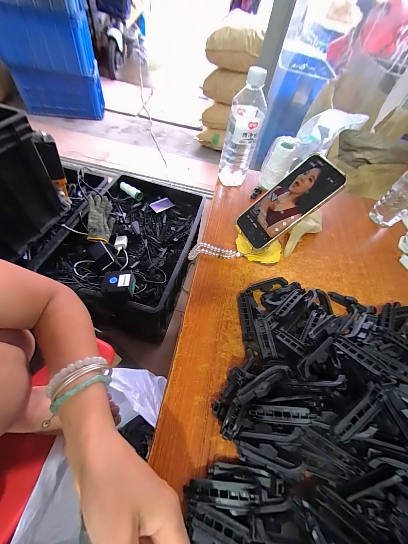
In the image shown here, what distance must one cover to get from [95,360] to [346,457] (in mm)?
282

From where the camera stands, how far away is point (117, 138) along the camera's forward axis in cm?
182.1

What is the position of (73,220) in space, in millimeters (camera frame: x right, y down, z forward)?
(-471, -186, 781)

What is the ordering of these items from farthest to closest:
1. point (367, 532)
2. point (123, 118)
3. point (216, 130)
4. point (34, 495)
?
point (123, 118) → point (216, 130) → point (34, 495) → point (367, 532)

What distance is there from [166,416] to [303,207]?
346 millimetres

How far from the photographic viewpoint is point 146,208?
3.097 feet

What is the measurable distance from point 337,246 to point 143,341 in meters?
0.723

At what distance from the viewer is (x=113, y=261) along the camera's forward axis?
701mm

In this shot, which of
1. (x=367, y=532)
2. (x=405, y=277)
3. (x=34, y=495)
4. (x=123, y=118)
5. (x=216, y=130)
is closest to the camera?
(x=367, y=532)

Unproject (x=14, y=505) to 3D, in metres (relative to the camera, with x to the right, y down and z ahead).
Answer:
(-0.286, 0.352, 0.328)

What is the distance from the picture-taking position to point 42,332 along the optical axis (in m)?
0.247

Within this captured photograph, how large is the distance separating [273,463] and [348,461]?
0.078 meters

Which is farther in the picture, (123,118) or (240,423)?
(123,118)

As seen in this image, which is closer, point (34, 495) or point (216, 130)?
point (34, 495)

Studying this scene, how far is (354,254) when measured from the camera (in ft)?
1.539

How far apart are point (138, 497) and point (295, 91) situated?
6.556ft

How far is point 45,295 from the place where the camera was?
0.264m

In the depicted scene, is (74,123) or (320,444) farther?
(74,123)

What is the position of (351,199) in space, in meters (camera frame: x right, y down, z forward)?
(0.394, -0.194, 0.581)

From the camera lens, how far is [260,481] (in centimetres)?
22.5

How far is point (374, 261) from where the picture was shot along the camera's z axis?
18.23 inches

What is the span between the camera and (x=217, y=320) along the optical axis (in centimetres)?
33.2

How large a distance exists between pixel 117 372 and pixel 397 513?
1.454 ft
